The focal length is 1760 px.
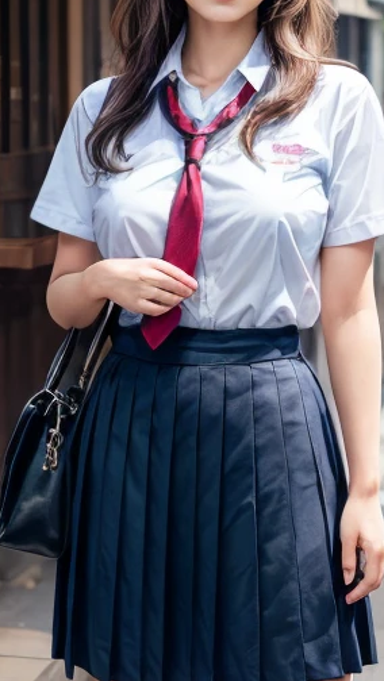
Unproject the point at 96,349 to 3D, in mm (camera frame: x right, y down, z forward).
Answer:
(-160, 15, 2967)

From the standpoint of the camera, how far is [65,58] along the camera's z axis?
764 cm

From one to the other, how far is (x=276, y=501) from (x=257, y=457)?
8 centimetres

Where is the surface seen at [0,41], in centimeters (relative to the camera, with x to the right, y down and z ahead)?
(-72, -112, 662)

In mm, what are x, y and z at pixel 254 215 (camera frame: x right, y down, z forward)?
(97, -193, 2735)

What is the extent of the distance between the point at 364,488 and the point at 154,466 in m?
0.34

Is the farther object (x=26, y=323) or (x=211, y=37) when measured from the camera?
(x=26, y=323)

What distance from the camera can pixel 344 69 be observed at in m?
2.90

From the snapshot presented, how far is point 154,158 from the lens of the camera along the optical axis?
282cm

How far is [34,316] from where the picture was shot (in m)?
7.04

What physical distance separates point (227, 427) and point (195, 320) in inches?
7.0

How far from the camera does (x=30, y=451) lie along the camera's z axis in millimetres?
2920

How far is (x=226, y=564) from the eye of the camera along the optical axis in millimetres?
2821

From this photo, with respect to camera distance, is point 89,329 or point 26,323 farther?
point 26,323

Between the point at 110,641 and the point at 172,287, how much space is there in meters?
0.59

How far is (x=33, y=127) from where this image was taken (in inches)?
278

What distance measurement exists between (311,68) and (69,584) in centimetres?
93

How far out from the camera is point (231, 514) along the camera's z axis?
282 centimetres

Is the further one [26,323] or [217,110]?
[26,323]

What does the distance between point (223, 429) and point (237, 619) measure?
0.30 meters

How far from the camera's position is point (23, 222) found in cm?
691
